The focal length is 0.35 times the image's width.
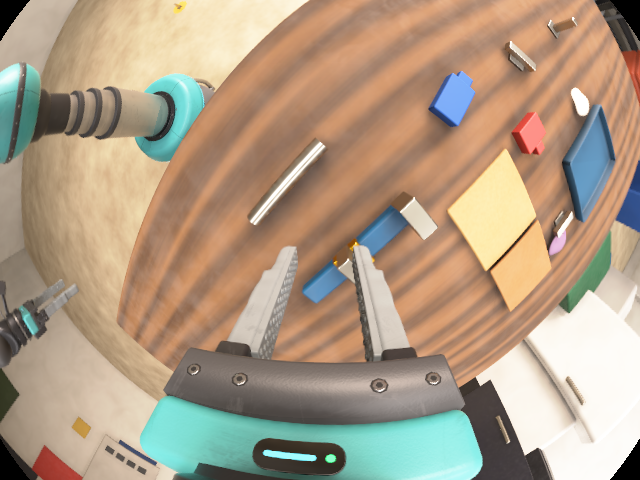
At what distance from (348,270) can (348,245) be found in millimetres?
39

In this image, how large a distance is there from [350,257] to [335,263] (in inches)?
1.29

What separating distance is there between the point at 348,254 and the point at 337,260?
1.4 cm

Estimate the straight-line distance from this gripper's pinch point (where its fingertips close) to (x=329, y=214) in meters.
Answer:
0.088

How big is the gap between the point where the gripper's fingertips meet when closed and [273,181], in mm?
115

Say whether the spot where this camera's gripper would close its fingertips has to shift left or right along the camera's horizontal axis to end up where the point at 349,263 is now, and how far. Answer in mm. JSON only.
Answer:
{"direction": "right", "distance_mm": 24}

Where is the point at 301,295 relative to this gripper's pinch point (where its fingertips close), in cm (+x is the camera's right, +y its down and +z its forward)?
(-2.8, 6.0, 12.1)

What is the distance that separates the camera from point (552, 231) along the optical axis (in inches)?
9.11

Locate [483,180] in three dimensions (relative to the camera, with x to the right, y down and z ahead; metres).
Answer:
(0.193, -0.070, 0.213)

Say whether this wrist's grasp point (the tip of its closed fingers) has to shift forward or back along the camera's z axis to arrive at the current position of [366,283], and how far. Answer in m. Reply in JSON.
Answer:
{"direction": "back", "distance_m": 0.053}

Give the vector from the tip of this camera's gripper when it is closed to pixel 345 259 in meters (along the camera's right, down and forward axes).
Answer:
(0.020, 0.006, 0.043)

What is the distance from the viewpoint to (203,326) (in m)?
0.327

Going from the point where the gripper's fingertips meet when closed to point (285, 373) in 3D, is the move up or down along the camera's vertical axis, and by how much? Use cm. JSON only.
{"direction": "down", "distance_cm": 2.4}

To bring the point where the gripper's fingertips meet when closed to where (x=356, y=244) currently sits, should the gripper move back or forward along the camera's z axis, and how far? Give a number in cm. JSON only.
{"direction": "forward", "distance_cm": 6.6}

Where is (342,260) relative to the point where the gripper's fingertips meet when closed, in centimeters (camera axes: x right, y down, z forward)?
(1.8, 0.7, 4.7)

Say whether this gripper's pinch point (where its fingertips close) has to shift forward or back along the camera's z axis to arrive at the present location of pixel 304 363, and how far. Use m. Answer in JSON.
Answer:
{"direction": "back", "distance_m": 0.111}

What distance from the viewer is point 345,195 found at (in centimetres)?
23.8

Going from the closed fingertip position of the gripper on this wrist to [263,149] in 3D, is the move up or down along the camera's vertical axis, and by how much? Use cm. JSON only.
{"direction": "up", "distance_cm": 10.8}

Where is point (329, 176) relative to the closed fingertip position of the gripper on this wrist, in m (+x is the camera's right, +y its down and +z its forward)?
(0.006, -0.079, 0.063)

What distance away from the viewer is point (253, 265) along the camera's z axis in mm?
276
